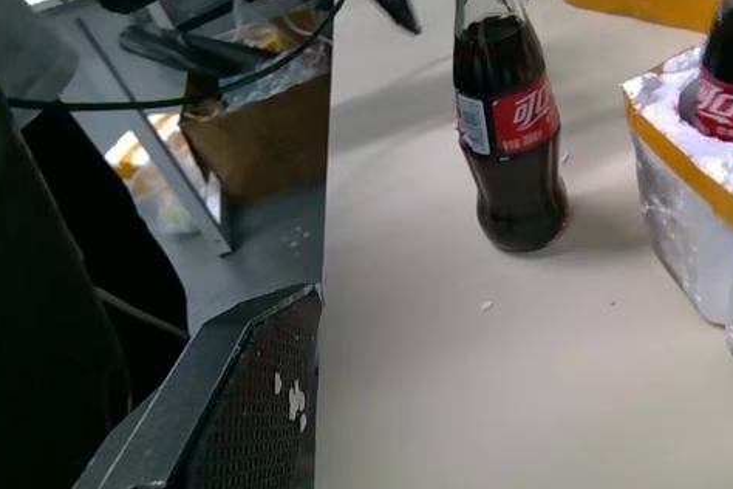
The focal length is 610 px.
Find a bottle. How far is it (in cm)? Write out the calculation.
Position in the image: (504, 99)
Edges: (457, 90), (548, 81)
Size in the image = sqrt((548 - 457)**2 + (90 - 81)**2) = 91 px
Physical size ~ 4.7 cm
Depth = focal length * physical size / size in the image = 610 * 4.7 / 91 = 31.5 cm
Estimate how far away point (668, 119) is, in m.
0.27
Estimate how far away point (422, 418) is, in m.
0.32
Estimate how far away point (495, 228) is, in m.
0.37
